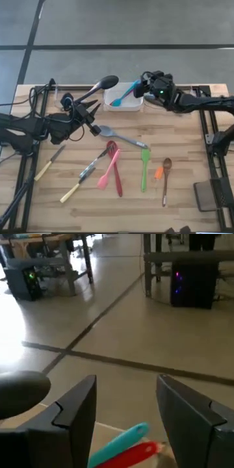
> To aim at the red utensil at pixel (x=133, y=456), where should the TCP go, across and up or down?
1.3 cm to the right / 12.7 cm down.
